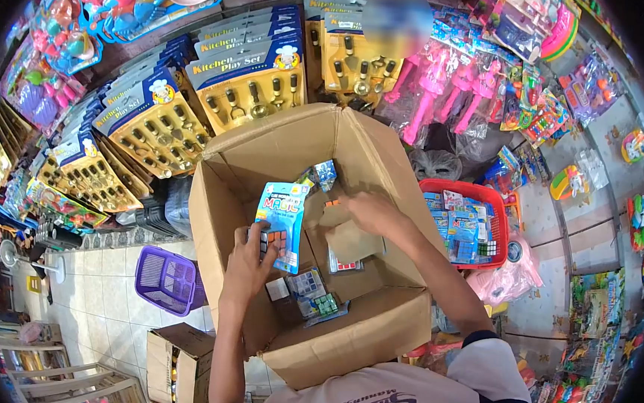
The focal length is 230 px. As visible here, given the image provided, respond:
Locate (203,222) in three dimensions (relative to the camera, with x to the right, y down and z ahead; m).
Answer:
(-0.243, 0.041, 0.428)

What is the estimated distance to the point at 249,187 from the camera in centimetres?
70.6

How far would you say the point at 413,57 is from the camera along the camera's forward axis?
1.894ft

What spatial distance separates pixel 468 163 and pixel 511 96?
1.916 ft

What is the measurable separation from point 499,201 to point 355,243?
60.6 cm

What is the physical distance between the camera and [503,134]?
90.2 cm

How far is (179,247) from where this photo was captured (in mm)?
1388

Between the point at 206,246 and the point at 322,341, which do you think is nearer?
the point at 322,341

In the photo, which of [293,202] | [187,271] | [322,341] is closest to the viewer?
[322,341]

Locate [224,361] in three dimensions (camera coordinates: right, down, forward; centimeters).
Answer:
(-15.2, 25.1, 27.3)

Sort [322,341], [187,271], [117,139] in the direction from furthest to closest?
[187,271]
[117,139]
[322,341]

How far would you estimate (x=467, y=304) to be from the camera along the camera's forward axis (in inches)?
11.50

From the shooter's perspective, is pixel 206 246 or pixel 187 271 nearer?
pixel 206 246

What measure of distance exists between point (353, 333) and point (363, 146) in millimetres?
372

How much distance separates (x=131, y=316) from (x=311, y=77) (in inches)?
84.54

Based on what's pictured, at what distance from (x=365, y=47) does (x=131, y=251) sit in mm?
2202

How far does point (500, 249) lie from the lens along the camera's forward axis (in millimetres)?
657

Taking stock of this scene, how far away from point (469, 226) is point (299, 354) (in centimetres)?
62.7

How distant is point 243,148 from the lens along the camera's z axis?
51.5cm

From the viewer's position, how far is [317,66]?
2.267ft

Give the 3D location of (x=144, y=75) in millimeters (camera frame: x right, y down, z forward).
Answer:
(-466, -348, 408)

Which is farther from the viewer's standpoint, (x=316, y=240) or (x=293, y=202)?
(x=316, y=240)

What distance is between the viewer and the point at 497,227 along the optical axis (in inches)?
27.16
